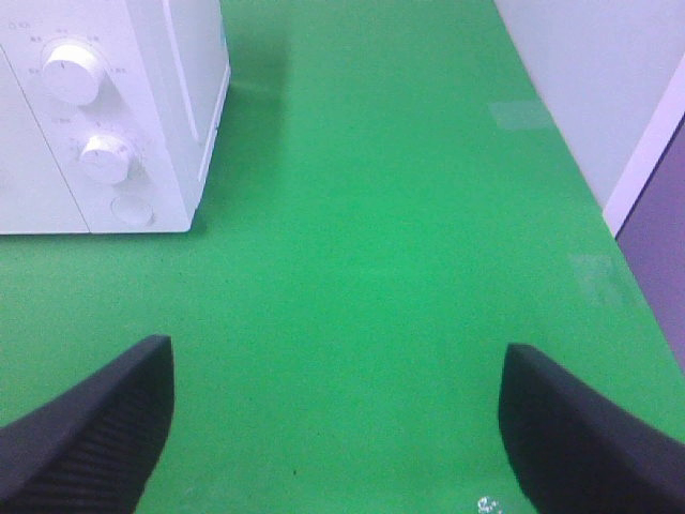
### Is the round button at (72,72) found on the right side of the jaws from the camera's view? Reply YES or NO.
NO

### Is the white microwave at (115,85) found on the right side of the jaws from the camera's view? Reply YES or NO.
NO

### Depth reading at the round button at (72,72)?
About 0.361 m.

### From the fingertips, how far forward (along the gripper axis) is the white microwave at (115,85)?
Around 0.303 m forward.

